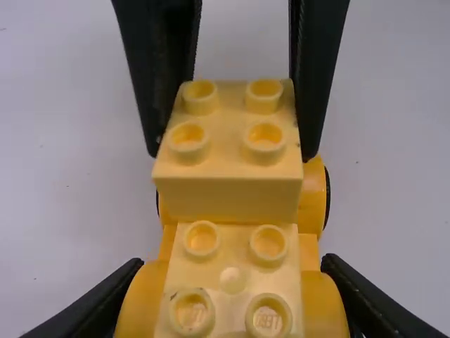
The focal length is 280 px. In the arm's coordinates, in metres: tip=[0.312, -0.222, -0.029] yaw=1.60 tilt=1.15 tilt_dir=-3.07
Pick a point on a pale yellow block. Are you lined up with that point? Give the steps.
Pale yellow block: at (229, 200)
Going straight down, the gripper lands at: (232, 271)
Gap right in the picture ≈ 0.002 m
Gap up in the picture ≈ 0.004 m
Picture right, in the arm's axes = (cos(yaw), sin(yaw)) = (cos(1.60), sin(1.60)) = (-0.029, 1.000)
Picture up, in the arm's axes = (-sin(yaw), cos(yaw)) = (-1.000, -0.029)
Move = gap right × picture right + gap up × picture up = 0.002 × (-0.029, 1.000) + 0.004 × (-1.000, -0.029) = (-0.004, 0.002) m
Target = tip + move = (0.312, -0.222) + (-0.004, 0.002) = (0.308, -0.220) m
Length of the move = √((-0.004)² + 0.002²) = 0.004 m
Lined up (within 0.02 m)? 0.004 < 0.02, so yes
